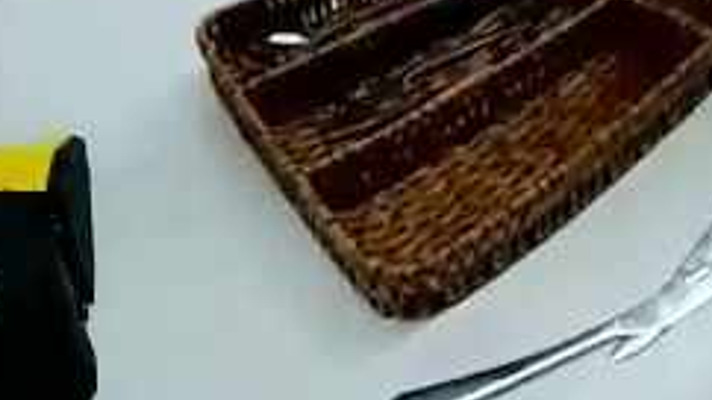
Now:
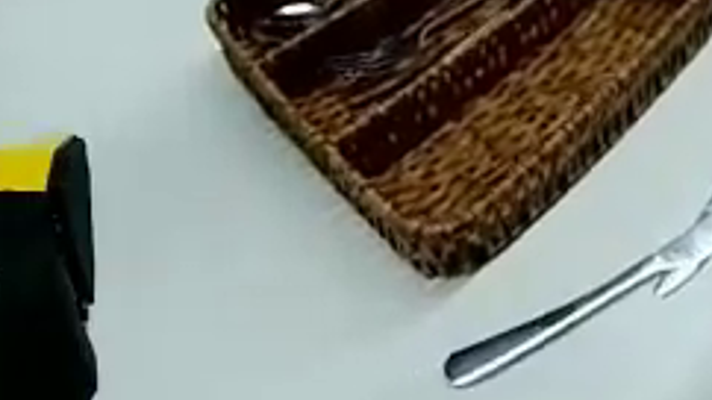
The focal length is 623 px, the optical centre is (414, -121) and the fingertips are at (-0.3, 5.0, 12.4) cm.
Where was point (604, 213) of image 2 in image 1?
[568, 273]
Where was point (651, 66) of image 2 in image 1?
[632, 131]
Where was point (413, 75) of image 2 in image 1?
[394, 116]
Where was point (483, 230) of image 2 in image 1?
[444, 277]
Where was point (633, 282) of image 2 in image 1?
[588, 344]
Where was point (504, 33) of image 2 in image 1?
[489, 85]
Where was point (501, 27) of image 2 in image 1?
[487, 79]
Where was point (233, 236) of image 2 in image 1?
[198, 254]
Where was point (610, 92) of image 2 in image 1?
[588, 154]
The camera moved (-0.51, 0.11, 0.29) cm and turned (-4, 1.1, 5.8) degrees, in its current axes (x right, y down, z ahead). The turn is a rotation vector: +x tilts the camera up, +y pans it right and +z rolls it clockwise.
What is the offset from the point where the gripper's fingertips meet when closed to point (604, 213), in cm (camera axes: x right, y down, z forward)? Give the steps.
Match in image 1: (568, 273)
Lens distortion: too large to triangulate
Estimated depth ≈ 27.7 cm
Right of the camera ≈ 9.8 cm
Down from the camera ≈ 17.2 cm
Offset = (right, down, depth) - fingertips = (9.8, 17.2, 27.7) - (-0.3, 5.0, 12.4) = (10.1, 12.2, 15.3) cm
If I closed now, would that point be between the fingertips? no
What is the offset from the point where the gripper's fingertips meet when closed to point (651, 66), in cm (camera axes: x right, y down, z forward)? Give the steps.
Match in image 1: (632, 131)
Lens distortion: too large to triangulate
Estimated depth ≈ 32.3 cm
Right of the camera ≈ 13.4 cm
Down from the camera ≈ 10.6 cm
Offset = (right, down, depth) - fingertips = (13.4, 10.6, 32.3) - (-0.3, 5.0, 12.4) = (13.7, 5.6, 19.9) cm
If I closed now, would that point be between the fingertips? no
